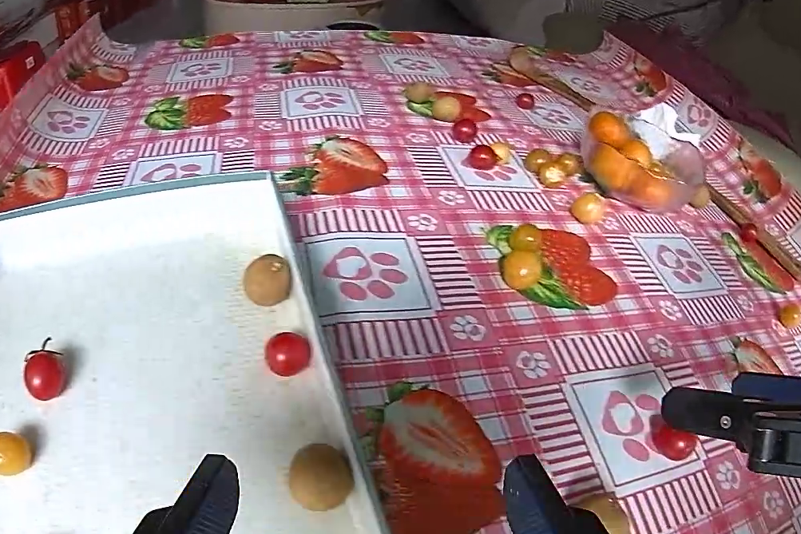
Would the orange fruit located at <612, 168> need a longer hook than the yellow fruit located at <8, 449> to pull it in to the camera?
Answer: yes
If the image were spun half a turn in its own plane, would the brown fruit located at <266, 280> lie to the left or right of the yellow fruit located at <8, 449>?
Answer: left
Which of the brown fruit located at <266, 280> or the yellow fruit located at <8, 449> could be slid left, as the camera sees it, without getting any closer to the other?
Answer: the yellow fruit
If the camera faces along -z, as in OpenGL, which would have the larger z coordinate, the orange fruit located at <612, 168> or the yellow fruit located at <8, 449>?
Answer: the yellow fruit
Which is safer from a crop that removes the bottom part of the photo, the yellow fruit located at <8, 449> or the orange fruit located at <612, 168>?
Answer: the orange fruit
